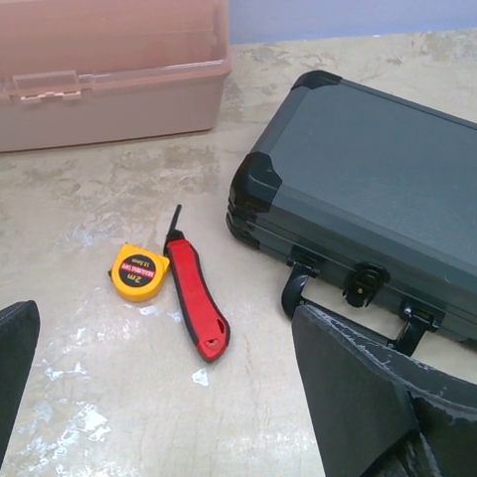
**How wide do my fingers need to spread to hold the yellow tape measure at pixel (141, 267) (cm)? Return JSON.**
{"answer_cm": 5.6}

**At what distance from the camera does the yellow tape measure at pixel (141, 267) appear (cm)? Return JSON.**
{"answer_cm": 46.9}

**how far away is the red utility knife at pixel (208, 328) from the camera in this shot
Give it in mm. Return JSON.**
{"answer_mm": 432}

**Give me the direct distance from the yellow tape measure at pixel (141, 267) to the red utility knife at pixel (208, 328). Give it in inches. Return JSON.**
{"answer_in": 3.9}

